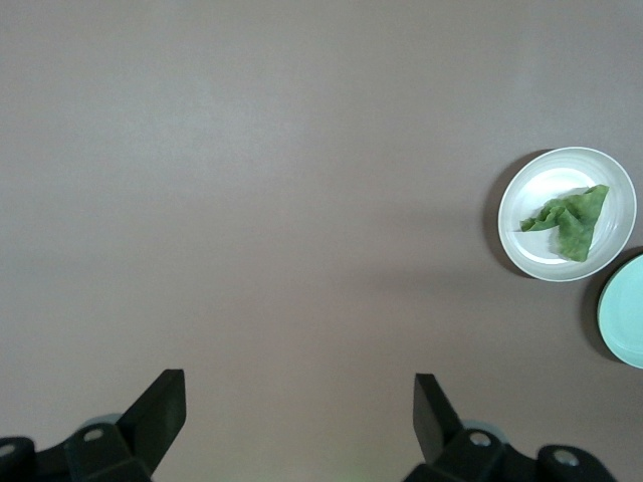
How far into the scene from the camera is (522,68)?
549 millimetres

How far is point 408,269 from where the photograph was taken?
0.607m

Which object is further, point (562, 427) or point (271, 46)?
point (562, 427)

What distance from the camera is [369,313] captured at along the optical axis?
2.038ft

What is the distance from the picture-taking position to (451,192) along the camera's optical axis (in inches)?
22.97

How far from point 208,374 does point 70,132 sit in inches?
17.05

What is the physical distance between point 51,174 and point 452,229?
2.030 ft

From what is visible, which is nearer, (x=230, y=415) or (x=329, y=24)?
(x=329, y=24)

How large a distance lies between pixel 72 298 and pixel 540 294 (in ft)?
2.457

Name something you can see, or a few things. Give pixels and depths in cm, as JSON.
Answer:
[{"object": "lettuce", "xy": [570, 220], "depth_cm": 55.3}]

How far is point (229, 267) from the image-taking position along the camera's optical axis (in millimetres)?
612

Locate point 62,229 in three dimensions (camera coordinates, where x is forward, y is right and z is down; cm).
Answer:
(60.7, -41.1, -2.5)

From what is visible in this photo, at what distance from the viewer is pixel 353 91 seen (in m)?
0.560

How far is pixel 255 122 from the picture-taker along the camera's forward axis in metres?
0.570

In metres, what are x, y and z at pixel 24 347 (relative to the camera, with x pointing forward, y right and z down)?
(0.645, -0.502, 0.172)

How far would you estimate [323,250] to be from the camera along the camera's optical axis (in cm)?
60.4

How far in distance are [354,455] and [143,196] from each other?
0.553m
